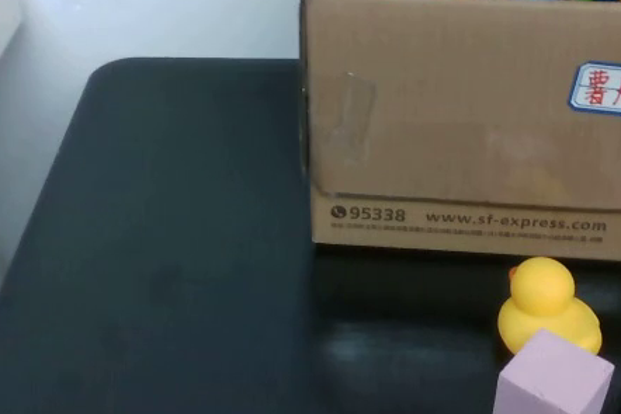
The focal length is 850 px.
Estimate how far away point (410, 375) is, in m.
0.414
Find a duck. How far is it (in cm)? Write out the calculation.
Pixel: (544, 302)
Edges: (503, 304), (588, 306)
Size in the image = sqrt((588 - 503)^2 + (306 - 304)^2) = 85 px
Actual size: about 4.1 cm
Distance from the camera = focal length * actual size / size in the image = 850 * 4.1 / 85 = 41.0 cm
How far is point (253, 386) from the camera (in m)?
0.407
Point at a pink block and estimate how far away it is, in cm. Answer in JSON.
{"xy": [554, 383], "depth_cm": 36.6}
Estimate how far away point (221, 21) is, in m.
0.645
